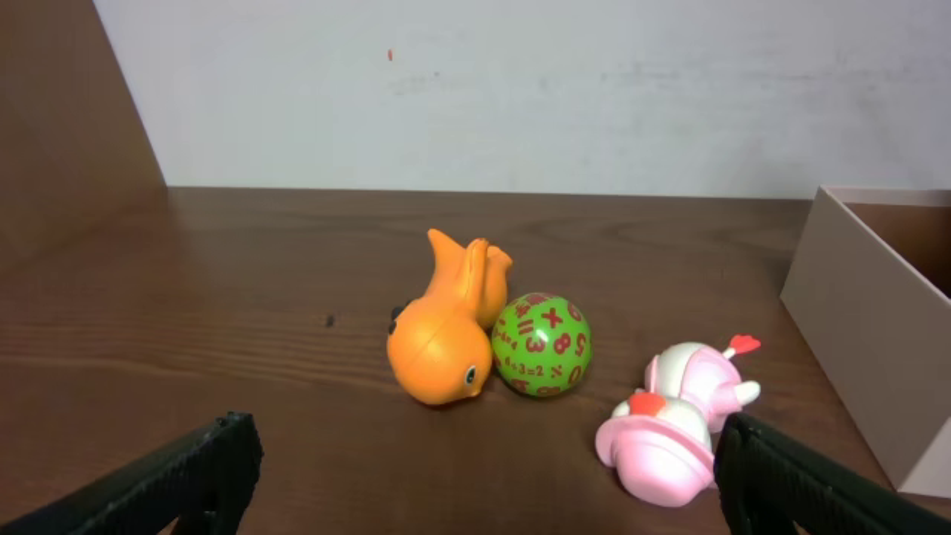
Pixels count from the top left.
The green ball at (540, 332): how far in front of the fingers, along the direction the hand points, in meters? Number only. 0.18
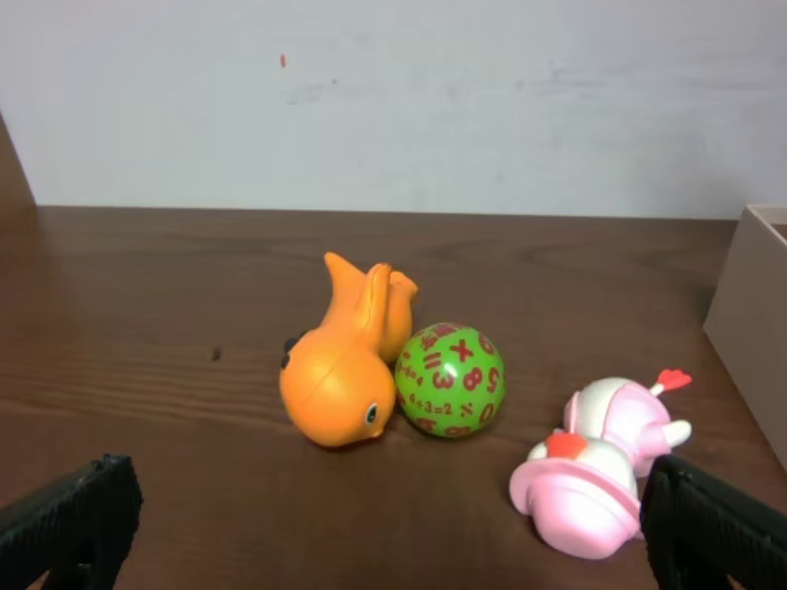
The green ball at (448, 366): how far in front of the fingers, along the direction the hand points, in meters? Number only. 0.18
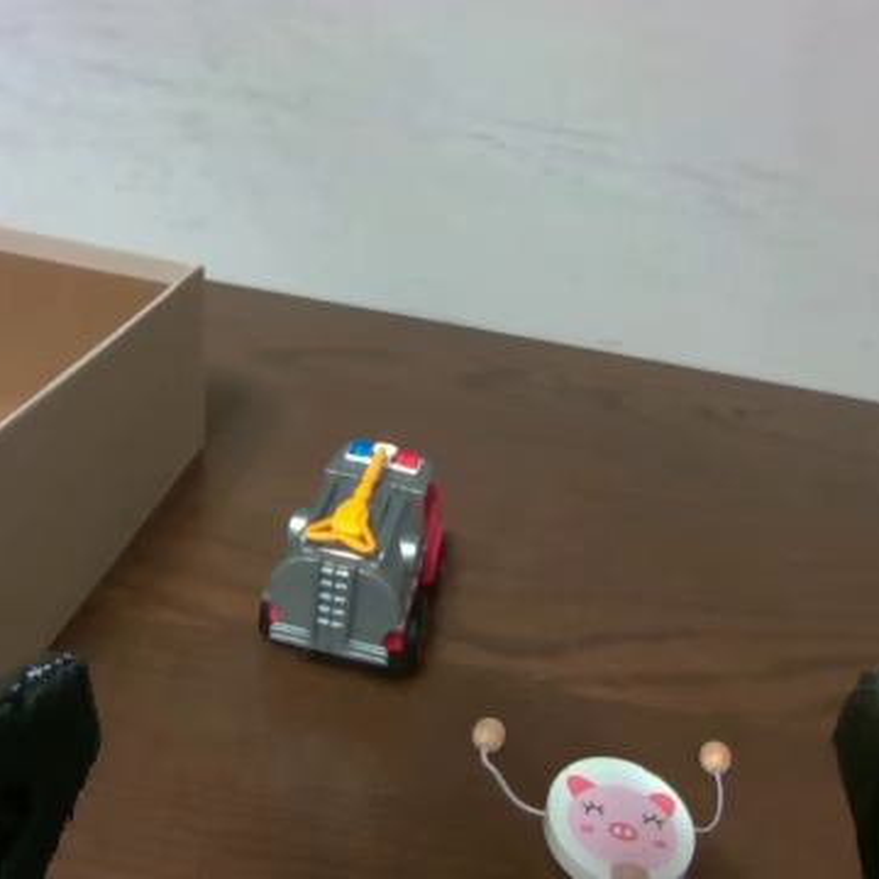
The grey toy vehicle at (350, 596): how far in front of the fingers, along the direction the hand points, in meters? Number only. 0.15
